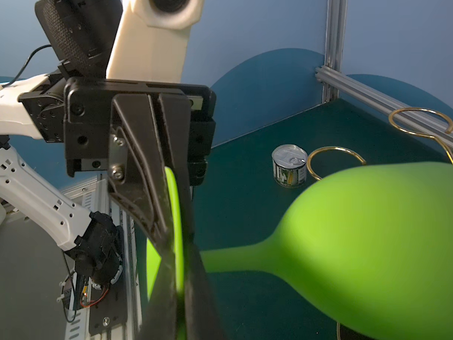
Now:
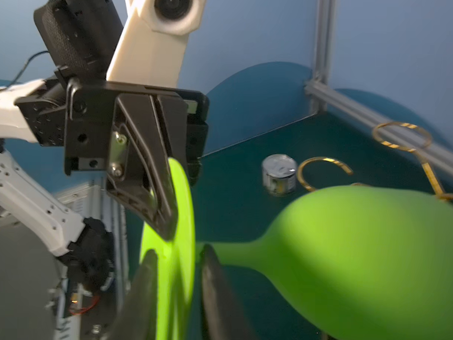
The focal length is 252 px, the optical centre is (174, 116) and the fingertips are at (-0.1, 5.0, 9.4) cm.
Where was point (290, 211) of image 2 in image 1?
[298, 206]
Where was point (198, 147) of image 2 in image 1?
[204, 145]
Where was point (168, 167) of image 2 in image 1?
[165, 177]
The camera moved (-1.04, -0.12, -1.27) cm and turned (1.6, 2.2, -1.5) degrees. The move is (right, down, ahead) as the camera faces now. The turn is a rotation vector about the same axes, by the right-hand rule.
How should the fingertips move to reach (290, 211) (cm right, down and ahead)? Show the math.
In image 1: (298, 206)
Lens distortion: small
Without the rotation = (298, 206) rotated by (-1.6, -2.2, 1.5) degrees = (285, 215)
Shift in x = 285 − 290 = -5 px, too small to triangulate
Depth by eye ≈ 12.6 cm
Right of the camera ≈ 5.8 cm
Down from the camera ≈ 4.5 cm
From the fingertips = (right, down, depth) − fingertips = (5.8, 4.5, 12.6) − (-0.1, 5.0, 9.4) = (5.9, -0.5, 3.2) cm
Would the fingertips close on that exact spot? no
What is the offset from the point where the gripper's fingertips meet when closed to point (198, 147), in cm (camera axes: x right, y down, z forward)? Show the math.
In image 1: (204, 145)
Lens distortion: small
Without the rotation = (204, 145) rotated by (-1.6, -2.2, 1.5) degrees = (193, 153)
Shift in y = 153 − 147 = 6 px, too small to triangulate
Depth by eye ≈ 18.1 cm
Right of the camera = (x − centre x) × depth ÷ focal length = (198 − 174) × 18.1 ÷ 252 = 1.7 cm
Down from the camera = (y − centre y) × depth ÷ focal length = (147 − 116) × 18.1 ÷ 252 = 2.2 cm
From the fingertips = (right, down, depth) − fingertips = (1.7, 2.2, 18.1) − (-0.1, 5.0, 9.4) = (1.8, -2.8, 8.7) cm
Would the fingertips close on that exact spot? no
